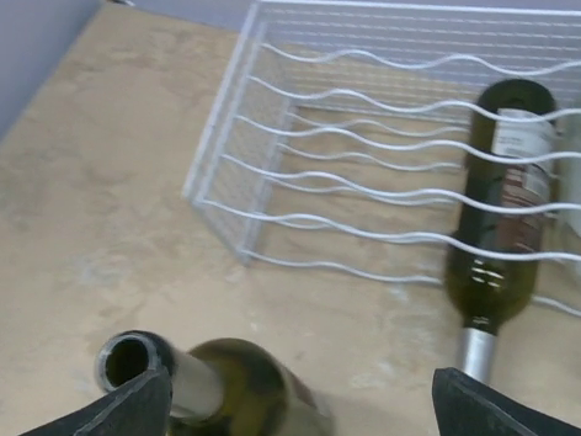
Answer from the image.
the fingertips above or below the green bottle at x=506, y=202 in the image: Below
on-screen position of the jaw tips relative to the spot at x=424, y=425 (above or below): Above
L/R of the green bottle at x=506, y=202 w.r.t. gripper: Right
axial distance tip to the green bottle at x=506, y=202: 25cm
